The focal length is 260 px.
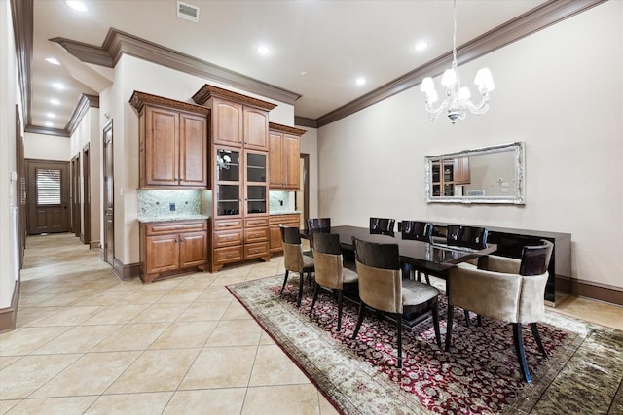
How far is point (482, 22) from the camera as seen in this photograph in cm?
347

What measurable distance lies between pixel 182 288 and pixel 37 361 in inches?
62.9

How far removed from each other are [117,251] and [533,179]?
622 centimetres

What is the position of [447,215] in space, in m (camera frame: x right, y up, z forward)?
(2.28, -0.13, 4.34)

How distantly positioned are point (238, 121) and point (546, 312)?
4.86 meters

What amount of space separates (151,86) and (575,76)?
5733 millimetres

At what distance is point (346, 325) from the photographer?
8.18 ft

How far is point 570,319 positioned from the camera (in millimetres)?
2570

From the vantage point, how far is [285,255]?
316cm

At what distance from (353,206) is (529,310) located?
457 cm

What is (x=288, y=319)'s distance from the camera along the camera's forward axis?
8.59ft

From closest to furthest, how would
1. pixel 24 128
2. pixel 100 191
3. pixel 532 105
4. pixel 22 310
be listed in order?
pixel 22 310
pixel 532 105
pixel 100 191
pixel 24 128

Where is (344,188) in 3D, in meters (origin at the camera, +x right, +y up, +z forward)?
(0.83, 0.50, 6.57)

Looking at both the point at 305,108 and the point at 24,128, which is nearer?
the point at 305,108

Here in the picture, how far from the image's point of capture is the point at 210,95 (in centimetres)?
412

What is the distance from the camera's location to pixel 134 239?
12.8ft

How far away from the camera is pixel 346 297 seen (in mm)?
2967

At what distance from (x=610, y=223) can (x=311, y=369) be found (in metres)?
3.59

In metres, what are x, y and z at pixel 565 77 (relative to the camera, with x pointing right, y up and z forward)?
(3.08, 1.58, 3.13)

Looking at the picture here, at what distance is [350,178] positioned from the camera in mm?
6352

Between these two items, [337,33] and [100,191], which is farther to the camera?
[100,191]

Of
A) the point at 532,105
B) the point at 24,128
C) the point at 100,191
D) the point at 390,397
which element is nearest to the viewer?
the point at 390,397

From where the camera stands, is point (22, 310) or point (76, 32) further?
point (76, 32)
